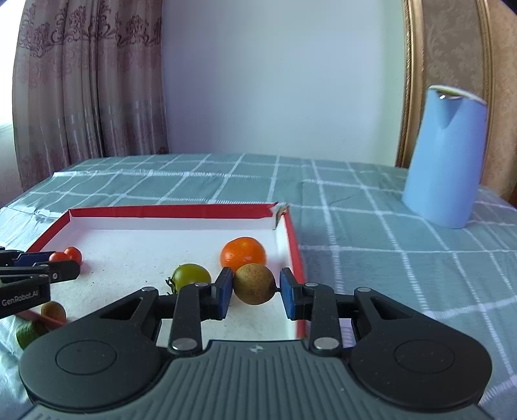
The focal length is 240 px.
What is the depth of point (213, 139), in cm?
120.9
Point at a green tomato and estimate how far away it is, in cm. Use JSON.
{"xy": [185, 274], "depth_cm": 19.4}
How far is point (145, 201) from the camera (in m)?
0.385
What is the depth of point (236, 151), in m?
1.192
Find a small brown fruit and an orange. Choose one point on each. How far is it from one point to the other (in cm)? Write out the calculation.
Small brown fruit: pixel (254, 280), depth ≈ 12.6 cm
Orange: pixel (241, 251), depth ≈ 22.0 cm
Offset across the image ≈ 1.2 cm
Depth offset = 22.0 - 12.6 = 9.4 cm
Total distance = √(offset across the image² + depth offset²) = √(1.2² + 9.4²) = 9.5 cm
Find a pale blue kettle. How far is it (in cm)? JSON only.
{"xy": [442, 183], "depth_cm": 30.5}
